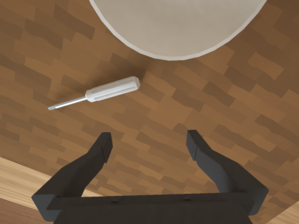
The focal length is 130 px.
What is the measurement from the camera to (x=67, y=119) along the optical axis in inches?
6.63

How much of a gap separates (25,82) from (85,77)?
75 millimetres

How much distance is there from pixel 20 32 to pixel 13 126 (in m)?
0.121

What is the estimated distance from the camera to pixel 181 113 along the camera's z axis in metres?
0.162

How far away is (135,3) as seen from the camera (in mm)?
119

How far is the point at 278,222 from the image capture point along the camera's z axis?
0.773 ft

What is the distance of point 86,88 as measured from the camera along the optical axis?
15.3 centimetres

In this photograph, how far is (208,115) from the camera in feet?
0.531

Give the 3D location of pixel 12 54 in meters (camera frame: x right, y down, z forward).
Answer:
(-0.153, -0.064, 0.142)

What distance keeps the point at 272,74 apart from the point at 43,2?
25.2 centimetres

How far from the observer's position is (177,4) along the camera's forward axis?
0.119 m

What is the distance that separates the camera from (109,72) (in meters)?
0.146

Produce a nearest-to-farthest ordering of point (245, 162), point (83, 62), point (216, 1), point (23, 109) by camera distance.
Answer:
point (216, 1), point (83, 62), point (23, 109), point (245, 162)

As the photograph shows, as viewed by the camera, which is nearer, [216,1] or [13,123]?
[216,1]

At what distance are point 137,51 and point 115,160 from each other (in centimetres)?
15.6

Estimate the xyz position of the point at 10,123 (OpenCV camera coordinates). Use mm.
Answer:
(-189, 16, 172)

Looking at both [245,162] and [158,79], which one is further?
[245,162]
